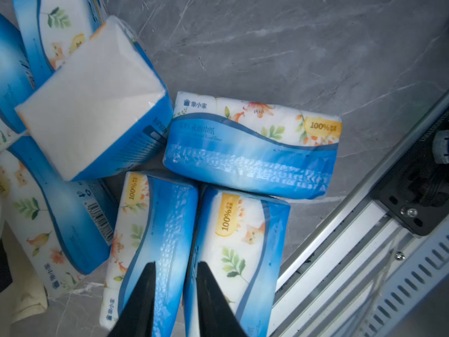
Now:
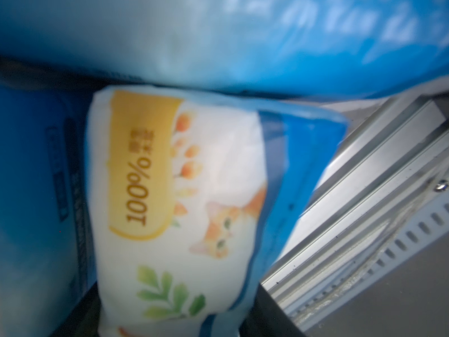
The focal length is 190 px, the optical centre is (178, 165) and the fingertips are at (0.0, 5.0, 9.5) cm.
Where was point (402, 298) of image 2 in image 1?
out of view
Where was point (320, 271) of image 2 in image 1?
[331, 322]
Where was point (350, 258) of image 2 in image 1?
[352, 312]
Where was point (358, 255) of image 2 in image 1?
[358, 310]
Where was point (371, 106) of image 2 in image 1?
[336, 201]
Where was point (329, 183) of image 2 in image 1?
[323, 247]
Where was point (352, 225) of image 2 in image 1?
[347, 281]
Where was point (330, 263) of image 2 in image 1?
[338, 314]
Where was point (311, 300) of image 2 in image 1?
out of view
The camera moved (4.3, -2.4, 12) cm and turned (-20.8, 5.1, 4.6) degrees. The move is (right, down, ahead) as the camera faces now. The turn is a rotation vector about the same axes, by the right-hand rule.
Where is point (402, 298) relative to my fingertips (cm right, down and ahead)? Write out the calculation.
In image 1: out of view, so can't triangulate
Depth ≈ 19.3 cm
Right of the camera ≈ 22.9 cm
Down from the camera ≈ 12.7 cm
Offset = (right, down, depth) - fingertips = (22.9, 12.7, 19.3) - (0.0, 5.0, 9.5) = (22.9, 7.7, 9.8) cm
If I closed now, would that point be between the fingertips? no
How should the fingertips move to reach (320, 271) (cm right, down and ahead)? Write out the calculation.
In image 1: (331, 322)
Lens distortion: small, but non-square pixels can throw off triangulation
Depth ≈ 17.9 cm
Right of the camera ≈ 13.5 cm
Down from the camera ≈ 9.4 cm
Offset = (right, down, depth) - fingertips = (13.5, 9.4, 17.9) - (0.0, 5.0, 9.5) = (13.5, 4.4, 8.4) cm
If I closed now, would that point be between the fingertips? no
